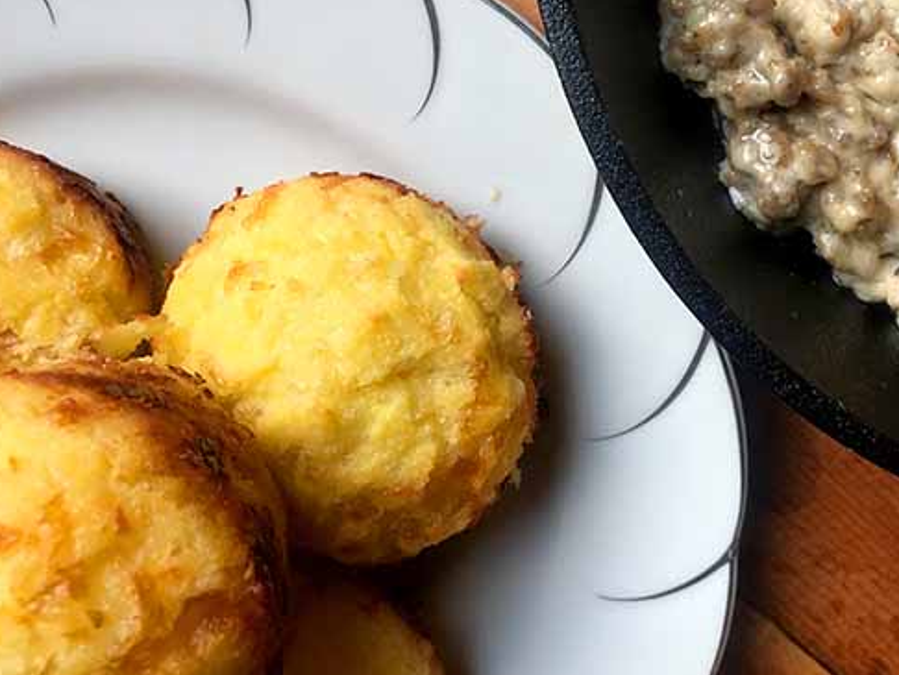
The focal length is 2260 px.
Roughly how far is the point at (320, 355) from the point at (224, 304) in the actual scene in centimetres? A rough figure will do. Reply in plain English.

About 2 centimetres.

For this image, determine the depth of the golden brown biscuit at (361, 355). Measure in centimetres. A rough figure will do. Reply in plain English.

Roughly 40 centimetres.

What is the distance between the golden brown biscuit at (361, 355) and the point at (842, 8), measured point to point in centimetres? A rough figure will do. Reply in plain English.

10 centimetres or so.

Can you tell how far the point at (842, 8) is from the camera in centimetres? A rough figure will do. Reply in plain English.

Approximately 39 centimetres.

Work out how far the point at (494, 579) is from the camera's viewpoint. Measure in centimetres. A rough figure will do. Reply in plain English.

Around 44 centimetres.

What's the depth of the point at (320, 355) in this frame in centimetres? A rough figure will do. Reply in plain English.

Maybe 40 centimetres.

